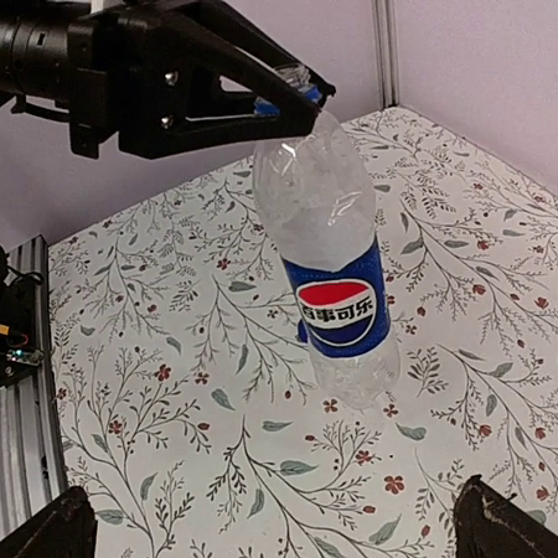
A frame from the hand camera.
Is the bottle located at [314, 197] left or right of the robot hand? Right.
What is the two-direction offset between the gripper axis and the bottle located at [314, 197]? Right by 21 mm and up by 46 mm.
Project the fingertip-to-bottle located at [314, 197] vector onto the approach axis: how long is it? 132 mm.
